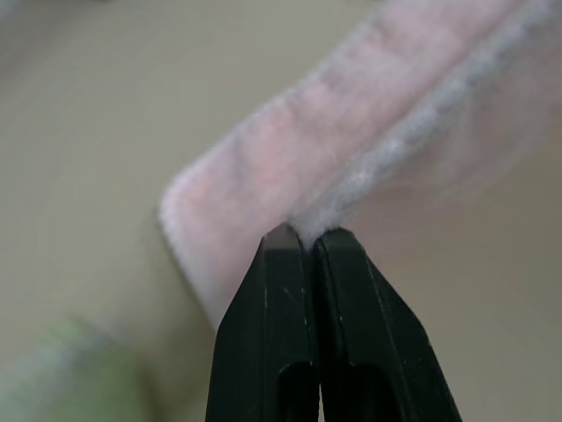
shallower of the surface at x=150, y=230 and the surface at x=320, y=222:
the surface at x=320, y=222
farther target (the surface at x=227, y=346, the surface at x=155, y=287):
the surface at x=155, y=287
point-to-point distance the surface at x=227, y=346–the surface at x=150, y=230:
0.213 metres
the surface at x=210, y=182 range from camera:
0.259 metres
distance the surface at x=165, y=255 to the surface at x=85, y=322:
0.061 metres
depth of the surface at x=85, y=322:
0.243 metres
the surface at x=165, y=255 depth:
0.250 metres
